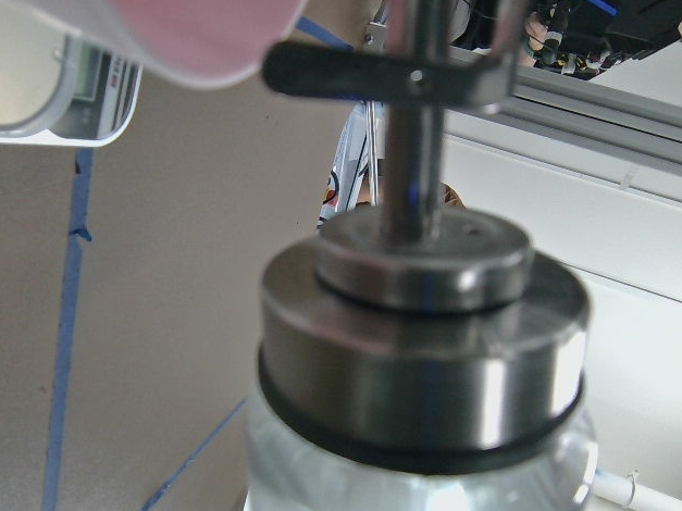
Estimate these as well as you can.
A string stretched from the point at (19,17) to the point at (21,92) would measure 2 centimeters.
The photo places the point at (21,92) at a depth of 14 centimeters.
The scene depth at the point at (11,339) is 22 centimeters.
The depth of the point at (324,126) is 53 centimeters.
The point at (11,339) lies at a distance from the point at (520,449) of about 21 centimeters.
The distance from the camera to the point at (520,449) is 16 centimeters.
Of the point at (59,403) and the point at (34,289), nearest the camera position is the point at (34,289).
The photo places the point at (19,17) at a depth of 13 centimeters.
